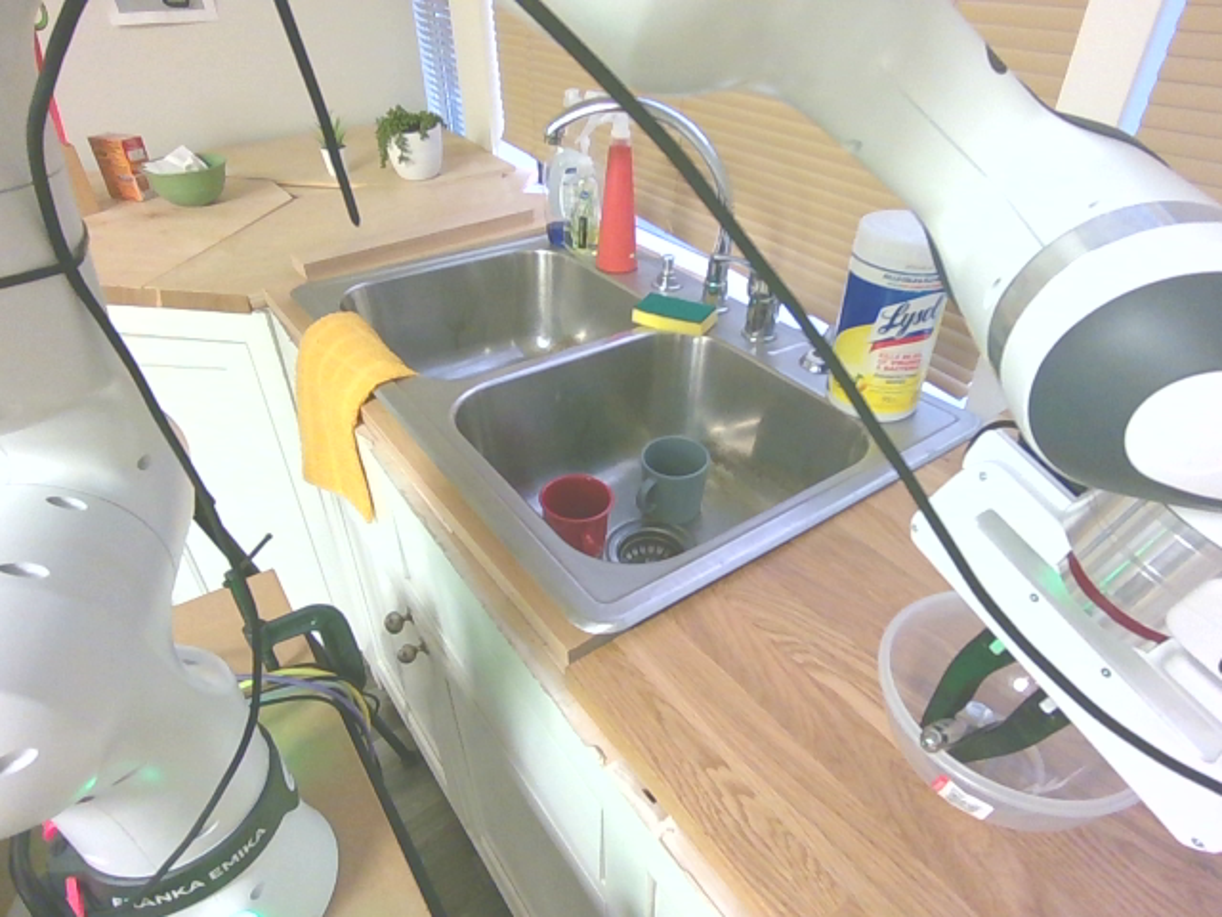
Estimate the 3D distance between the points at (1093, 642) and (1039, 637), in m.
0.025
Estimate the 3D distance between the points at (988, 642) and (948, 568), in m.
0.044
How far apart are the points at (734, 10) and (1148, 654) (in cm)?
32.3
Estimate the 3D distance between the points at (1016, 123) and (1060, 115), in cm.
2.5
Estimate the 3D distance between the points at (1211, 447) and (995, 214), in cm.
12.6
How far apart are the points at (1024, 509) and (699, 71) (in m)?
0.279
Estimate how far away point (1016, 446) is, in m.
0.390
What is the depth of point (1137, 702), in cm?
33.9
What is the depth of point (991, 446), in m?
0.402
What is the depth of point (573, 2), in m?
0.190
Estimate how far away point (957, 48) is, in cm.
28.2
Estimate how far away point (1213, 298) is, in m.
0.220
